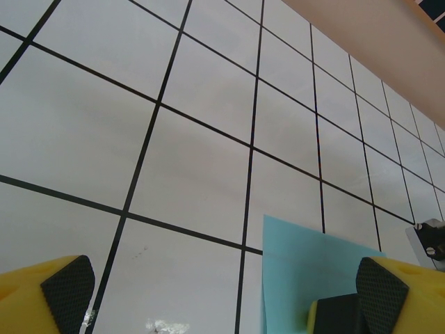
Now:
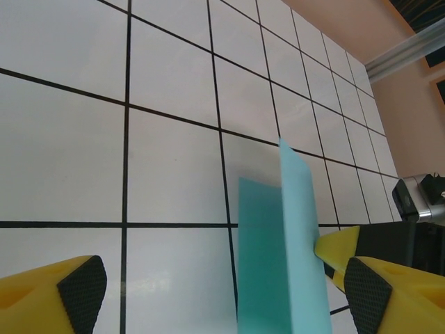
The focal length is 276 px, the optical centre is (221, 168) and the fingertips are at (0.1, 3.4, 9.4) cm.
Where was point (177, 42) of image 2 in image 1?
[289, 102]
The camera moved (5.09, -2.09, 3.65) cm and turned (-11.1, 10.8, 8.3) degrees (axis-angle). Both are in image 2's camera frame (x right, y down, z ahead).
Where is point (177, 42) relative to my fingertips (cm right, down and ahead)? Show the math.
Same point in image 1: (289, 102)
Lens distortion: small
With the camera's turn undone = (289, 102) rotated by (11.1, -10.8, -8.3) degrees = (224, 39)
Shift in x = 224 - 177 = 47 px
Pixels from centre = 224 - 221 = 3 px
Depth = (focal length * move right - pixels from centre * move ahead) / shift = (276 * 5.09 - 3 * 3.65) / 47 = (1404.84 - 10.95) / 47 = 1393.89 / 47 = 29.7 cm
Right of the camera = (x - centre x) * depth / focal length = (177 - 221) * 29.7 / 276 = -4.7 cm
Down from the camera = (y - centre y) * depth / focal length = (42 - 168) * 29.7 / 276 = -13.6 cm
From the fingertips = (right, down, depth) - fingertips = (-4.7, -13.6, 29.7) - (0.1, 3.4, 9.4) = (-4.8, -17.0, 20.3) cm
Is that point where the fingertips would close? no
